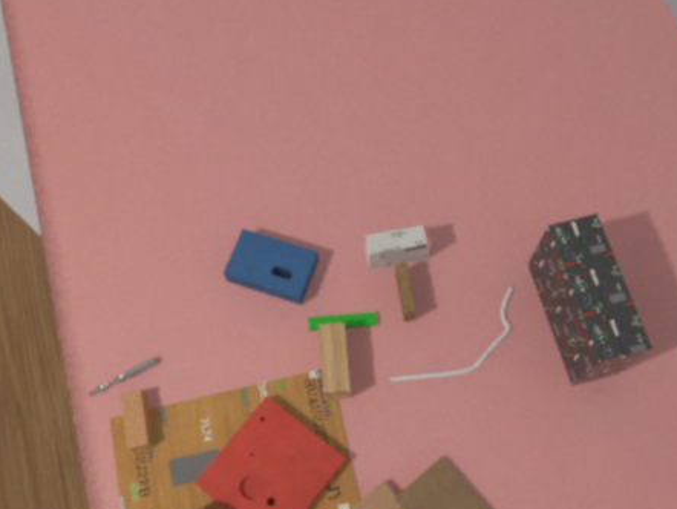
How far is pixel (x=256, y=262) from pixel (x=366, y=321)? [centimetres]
~16.7 centimeters
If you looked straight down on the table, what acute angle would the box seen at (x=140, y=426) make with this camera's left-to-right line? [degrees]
~78 deg
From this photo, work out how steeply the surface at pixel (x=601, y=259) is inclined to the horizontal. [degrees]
~0 deg
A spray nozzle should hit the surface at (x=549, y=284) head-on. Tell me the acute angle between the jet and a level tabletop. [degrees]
~0 deg
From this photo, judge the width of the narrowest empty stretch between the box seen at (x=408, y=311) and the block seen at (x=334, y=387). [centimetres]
~8.0 centimeters
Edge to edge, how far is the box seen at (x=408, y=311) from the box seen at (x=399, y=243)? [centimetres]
~1.5 centimeters
